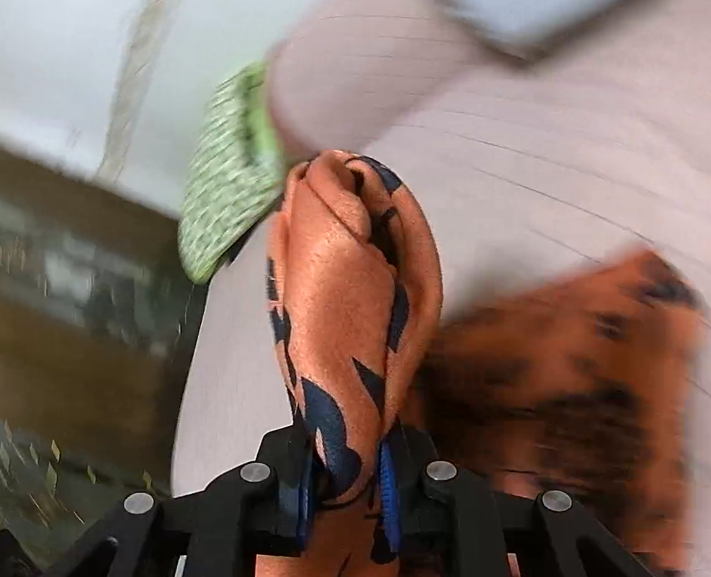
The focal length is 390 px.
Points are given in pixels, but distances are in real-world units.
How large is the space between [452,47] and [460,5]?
15.9 cm

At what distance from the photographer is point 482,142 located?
43.3 centimetres

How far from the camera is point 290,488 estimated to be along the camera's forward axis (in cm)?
7.7

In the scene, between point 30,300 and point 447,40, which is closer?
point 447,40

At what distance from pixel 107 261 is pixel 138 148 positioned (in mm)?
448

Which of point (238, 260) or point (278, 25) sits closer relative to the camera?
point (278, 25)

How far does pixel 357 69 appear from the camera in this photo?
552 millimetres

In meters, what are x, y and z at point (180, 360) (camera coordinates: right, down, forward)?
(-0.679, 0.279, 1.376)

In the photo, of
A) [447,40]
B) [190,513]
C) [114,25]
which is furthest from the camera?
[114,25]

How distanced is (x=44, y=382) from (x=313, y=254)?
1454mm

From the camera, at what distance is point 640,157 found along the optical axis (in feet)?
0.809

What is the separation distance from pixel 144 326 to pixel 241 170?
873 mm

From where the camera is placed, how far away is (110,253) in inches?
48.94

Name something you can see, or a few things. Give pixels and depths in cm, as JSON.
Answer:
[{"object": "cloth", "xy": [353, 295], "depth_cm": 9.8}]

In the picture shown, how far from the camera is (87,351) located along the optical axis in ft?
3.743

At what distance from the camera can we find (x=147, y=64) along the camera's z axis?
80.7 centimetres

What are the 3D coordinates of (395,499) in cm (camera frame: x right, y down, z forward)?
(0.9, 4.6, 7.4)

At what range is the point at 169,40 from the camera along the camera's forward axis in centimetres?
74.5
